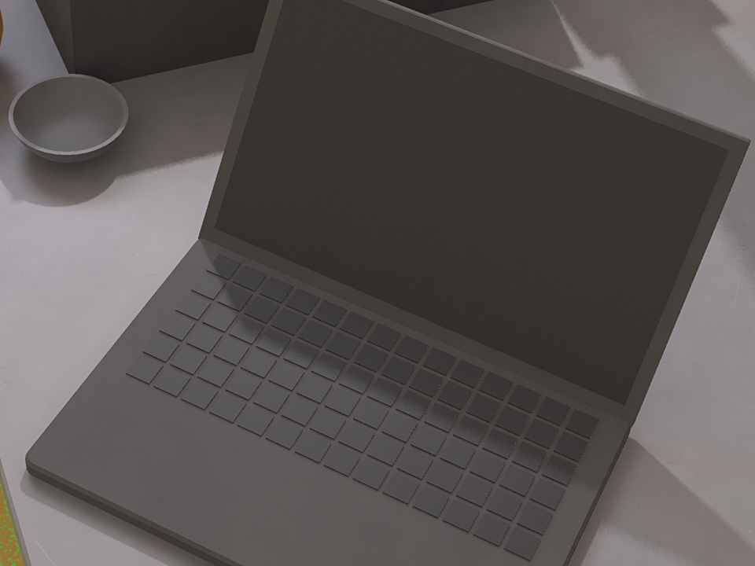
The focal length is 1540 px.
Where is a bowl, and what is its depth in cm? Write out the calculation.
Pixel: (68, 117)
Endpoints: (9, 118), (127, 118)
Size in the image = 127 - 9 = 118 px
Actual size ≈ 7.9 cm
Distance = focal length * actual size / size in the image = 1540 * 7.9 / 118 = 103.1 cm
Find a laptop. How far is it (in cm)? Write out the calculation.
Pixel: (401, 306)
Endpoints: (199, 235), (636, 415)
Size in the image = sqrt((636 - 199)^2 + (415 - 235)^2) = 473 px
Actual size ≈ 30.1 cm
Distance = focal length * actual size / size in the image = 1540 * 30.1 / 473 = 98.0 cm
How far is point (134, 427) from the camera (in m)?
0.90
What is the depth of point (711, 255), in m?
1.05
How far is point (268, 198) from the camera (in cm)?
97.7
